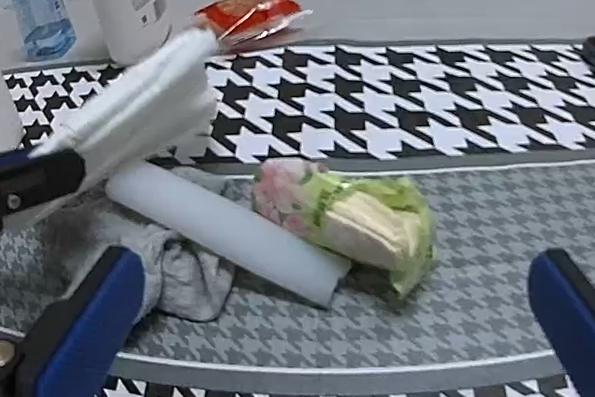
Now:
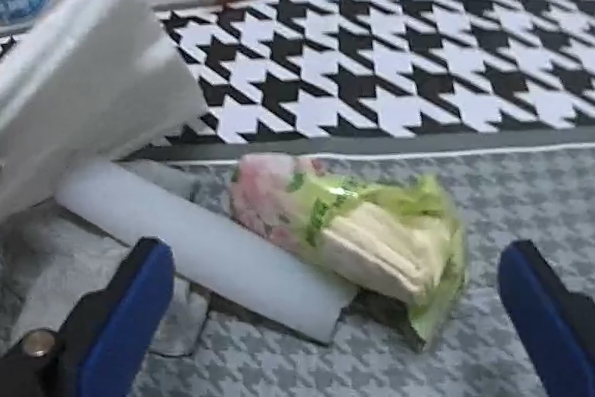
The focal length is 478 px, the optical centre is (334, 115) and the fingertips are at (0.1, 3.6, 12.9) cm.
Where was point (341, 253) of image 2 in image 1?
[339, 229]
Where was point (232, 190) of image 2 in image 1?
[254, 188]
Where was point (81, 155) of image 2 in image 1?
[131, 164]
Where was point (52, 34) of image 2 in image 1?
[141, 81]
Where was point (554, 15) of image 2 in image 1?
[516, 65]
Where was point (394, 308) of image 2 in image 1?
[379, 282]
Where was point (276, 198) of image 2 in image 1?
[290, 191]
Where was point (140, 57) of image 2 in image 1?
[194, 99]
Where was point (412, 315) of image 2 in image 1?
[393, 280]
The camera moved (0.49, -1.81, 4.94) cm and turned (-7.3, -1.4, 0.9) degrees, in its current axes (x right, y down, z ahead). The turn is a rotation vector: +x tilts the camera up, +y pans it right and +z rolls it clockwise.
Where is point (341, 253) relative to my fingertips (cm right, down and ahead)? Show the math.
Same point in image 1: (339, 229)
Lens distortion: small
With the camera's turn undone = (339, 229) rotated by (7.3, 1.4, -0.9) degrees = (352, 166)
Shift in y = 166 - 253 = -87 px
Pixels from centre = 166 - 115 = 51 px
Depth = (focal length * move down - pixels from centre * move ahead) / shift = (478 * (-1.81) - 51 * 4.94) / (-87) = (-865.18 - 251.94) / (-87) = -1117.12 / (-87) = 12.8 cm
Right of the camera = (x - centre x) * depth / focal length = (341 - 334) * 12.8 / 478 = 0.2 cm
Down from the camera = (y - centre y) * depth / focal length = (253 - 115) * 12.8 / 478 = 3.7 cm
From the fingertips = (right, down, depth) - fingertips = (0.2, 3.7, 12.8) - (0.1, 3.6, 12.9) = (0.1, 0.1, -0.1) cm
If I closed now, would that point be between the fingertips? yes
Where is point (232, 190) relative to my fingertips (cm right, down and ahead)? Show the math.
Same point in image 1: (254, 188)
Lens distortion: small
With the camera's turn undone = (254, 188) rotated by (7.3, 1.4, -0.9) degrees = (267, 128)
Shift in y = 128 - 190 = -62 px
Pixels from centre = 128 - 115 = 13 px
Depth = (focal length * move down - pixels from centre * move ahead) / shift = (478 * (-1.81) - 13 * 4.94) / (-62) = (-865.18 - 64.22) / (-62) = -929.4 / (-62) = 15.0 cm
Right of the camera = (x - centre x) * depth / focal length = (232 - 334) * 15.0 / 478 = -3.2 cm
Down from the camera = (y - centre y) * depth / focal length = (190 - 115) * 15.0 / 478 = 2.4 cm
From the fingertips = (right, down, depth) - fingertips = (-3.2, 2.4, 15.0) - (0.1, 3.6, 12.9) = (-3.3, -1.2, 2.1) cm
If I closed now, would that point be between the fingertips? no
